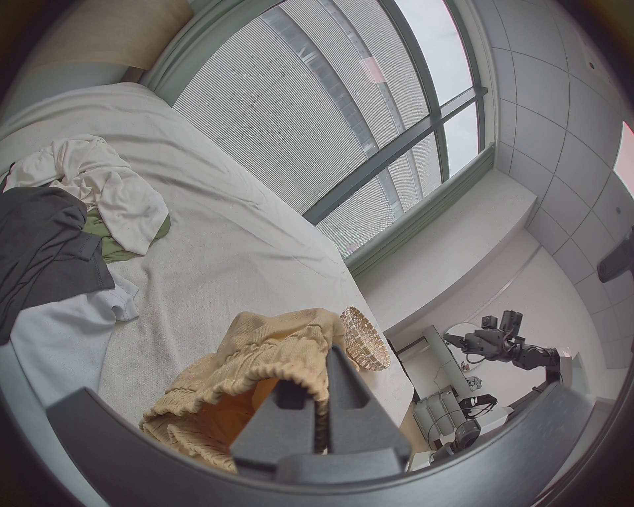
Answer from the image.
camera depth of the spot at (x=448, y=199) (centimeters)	174.8
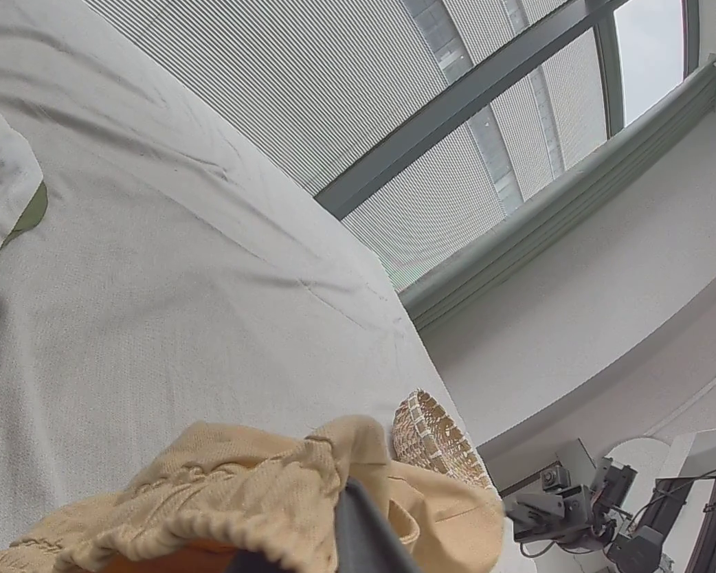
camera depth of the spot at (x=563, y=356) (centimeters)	182.5
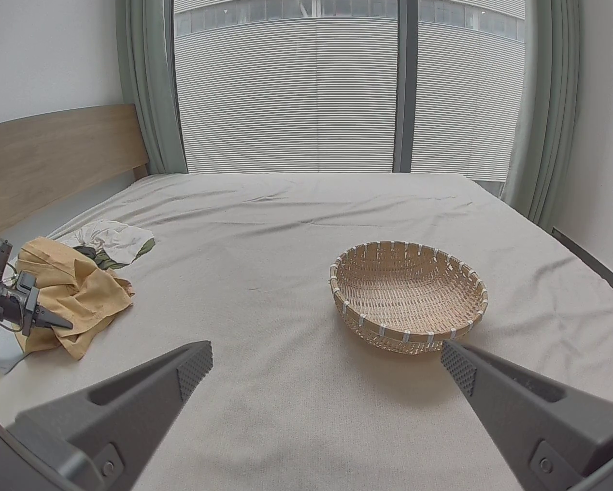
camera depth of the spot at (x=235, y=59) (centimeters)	121.8
